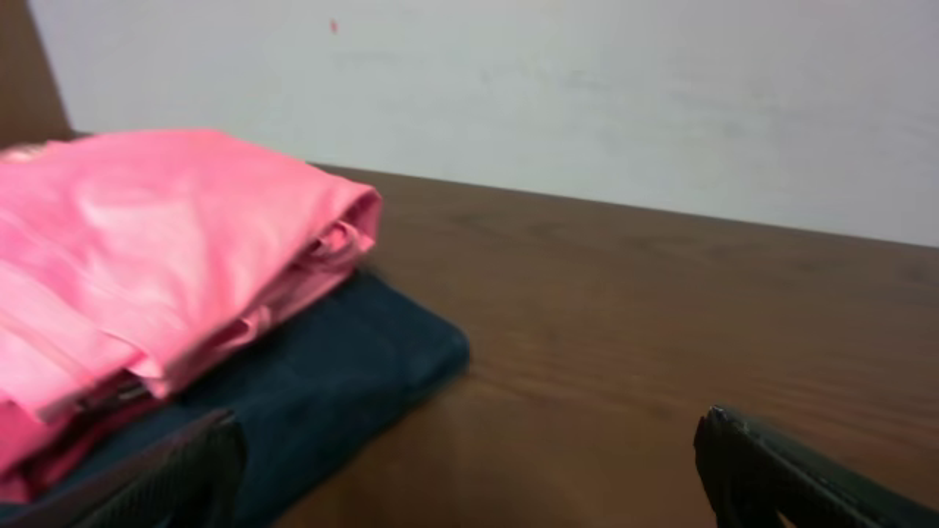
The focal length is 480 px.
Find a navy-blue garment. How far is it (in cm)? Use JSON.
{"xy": [333, 374], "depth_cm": 25.0}
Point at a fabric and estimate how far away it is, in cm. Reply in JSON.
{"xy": [181, 233], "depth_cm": 22.6}
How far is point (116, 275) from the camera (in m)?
0.203
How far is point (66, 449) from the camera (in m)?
0.186
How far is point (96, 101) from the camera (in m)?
0.592
